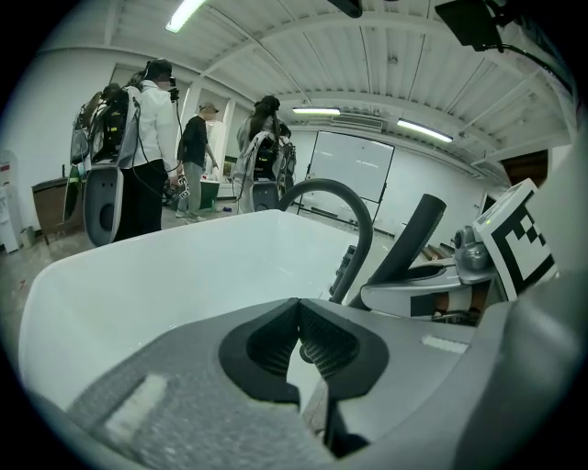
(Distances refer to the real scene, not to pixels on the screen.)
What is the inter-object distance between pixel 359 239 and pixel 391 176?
406.1 centimetres

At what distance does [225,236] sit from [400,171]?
4.20 metres

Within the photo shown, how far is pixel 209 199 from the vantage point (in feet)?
7.91

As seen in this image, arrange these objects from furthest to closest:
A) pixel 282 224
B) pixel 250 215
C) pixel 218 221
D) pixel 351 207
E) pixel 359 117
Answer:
pixel 359 117 → pixel 282 224 → pixel 250 215 → pixel 218 221 → pixel 351 207

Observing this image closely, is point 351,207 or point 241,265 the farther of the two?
point 241,265

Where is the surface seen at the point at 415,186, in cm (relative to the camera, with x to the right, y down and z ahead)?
(315.5, -122.1, 290.5)

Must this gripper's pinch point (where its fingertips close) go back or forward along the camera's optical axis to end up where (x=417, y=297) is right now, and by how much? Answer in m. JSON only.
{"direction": "back", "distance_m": 0.026}

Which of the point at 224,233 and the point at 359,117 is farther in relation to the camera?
the point at 359,117

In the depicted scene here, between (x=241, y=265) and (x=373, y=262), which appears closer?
(x=241, y=265)

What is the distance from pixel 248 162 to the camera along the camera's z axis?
3.356 feet

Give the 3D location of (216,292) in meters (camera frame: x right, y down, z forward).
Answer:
(-0.464, 0.347, 0.708)

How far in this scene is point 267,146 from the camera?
3.485 ft

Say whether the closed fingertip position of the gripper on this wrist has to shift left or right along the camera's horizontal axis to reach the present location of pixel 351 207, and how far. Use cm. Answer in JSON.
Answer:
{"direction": "right", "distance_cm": 8.5}

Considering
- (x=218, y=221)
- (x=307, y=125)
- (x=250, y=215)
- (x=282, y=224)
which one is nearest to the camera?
(x=218, y=221)

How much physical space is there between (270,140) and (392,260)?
1.24 m

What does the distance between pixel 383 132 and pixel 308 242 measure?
166.20 inches

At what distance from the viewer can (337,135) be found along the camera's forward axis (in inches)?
70.59

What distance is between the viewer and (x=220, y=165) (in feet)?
9.49

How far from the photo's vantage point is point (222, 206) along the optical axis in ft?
9.16

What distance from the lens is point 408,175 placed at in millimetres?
2921

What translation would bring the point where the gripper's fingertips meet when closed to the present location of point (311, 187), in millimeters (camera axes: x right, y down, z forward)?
(21, -136, 136)

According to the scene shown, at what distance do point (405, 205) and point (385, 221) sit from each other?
2.354 feet

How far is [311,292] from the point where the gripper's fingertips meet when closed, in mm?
929

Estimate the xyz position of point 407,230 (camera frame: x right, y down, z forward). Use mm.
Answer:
(109, -2, 115)

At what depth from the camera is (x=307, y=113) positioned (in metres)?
3.18

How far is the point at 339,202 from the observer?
12.798 ft

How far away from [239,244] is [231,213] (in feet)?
6.34
